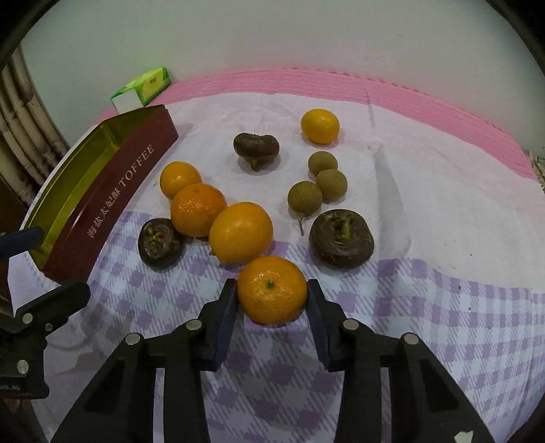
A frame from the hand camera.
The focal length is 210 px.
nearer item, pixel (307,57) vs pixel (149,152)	pixel (149,152)
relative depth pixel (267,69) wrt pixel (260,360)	23.8cm
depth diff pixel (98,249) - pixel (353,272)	2.5cm
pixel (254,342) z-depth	11.4cm
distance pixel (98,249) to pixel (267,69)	43.8cm
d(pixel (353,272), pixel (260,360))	8.1cm
